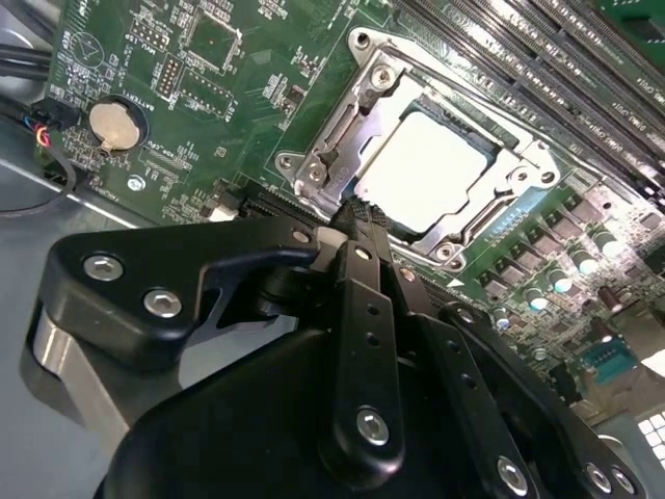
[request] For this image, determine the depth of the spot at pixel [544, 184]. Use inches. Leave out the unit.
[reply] 6.7
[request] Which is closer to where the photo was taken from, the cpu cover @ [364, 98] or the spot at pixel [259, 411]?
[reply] spot at pixel [259, 411]
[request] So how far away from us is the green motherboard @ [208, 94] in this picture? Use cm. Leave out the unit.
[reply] 16.0
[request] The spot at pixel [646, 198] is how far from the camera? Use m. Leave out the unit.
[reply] 0.161
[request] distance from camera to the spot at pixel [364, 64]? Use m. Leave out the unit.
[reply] 0.146
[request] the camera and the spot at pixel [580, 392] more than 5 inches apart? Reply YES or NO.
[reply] YES.
